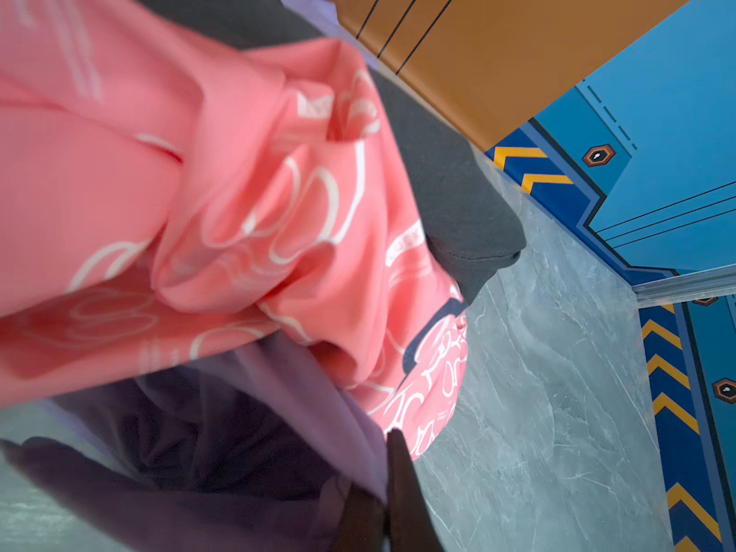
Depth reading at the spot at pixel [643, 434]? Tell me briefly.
I'd say 56.5cm.
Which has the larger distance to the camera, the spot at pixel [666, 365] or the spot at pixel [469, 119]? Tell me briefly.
I'd go with the spot at pixel [666, 365].
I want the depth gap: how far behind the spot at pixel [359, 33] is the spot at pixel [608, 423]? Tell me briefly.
Roughly 7.0cm.
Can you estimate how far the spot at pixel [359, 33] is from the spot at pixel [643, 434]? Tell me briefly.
approx 82.6cm
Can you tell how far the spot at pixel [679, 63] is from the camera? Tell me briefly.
Estimated at 36.1cm.
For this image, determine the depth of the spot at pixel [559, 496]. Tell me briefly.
Close to 40.4cm.
